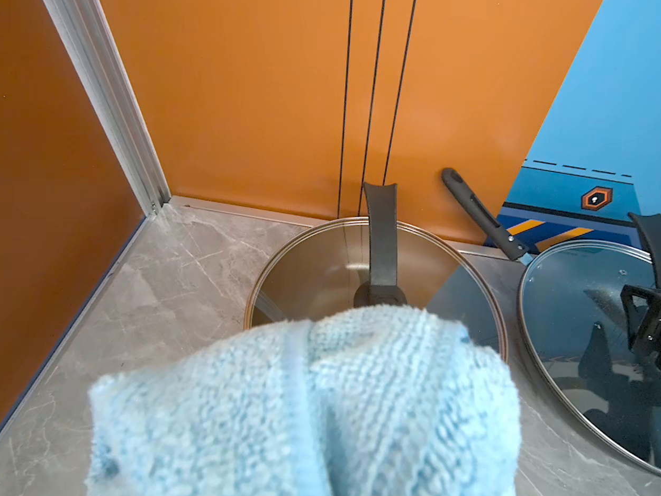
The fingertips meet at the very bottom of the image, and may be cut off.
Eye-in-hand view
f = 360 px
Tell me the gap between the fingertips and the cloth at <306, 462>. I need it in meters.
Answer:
0.036
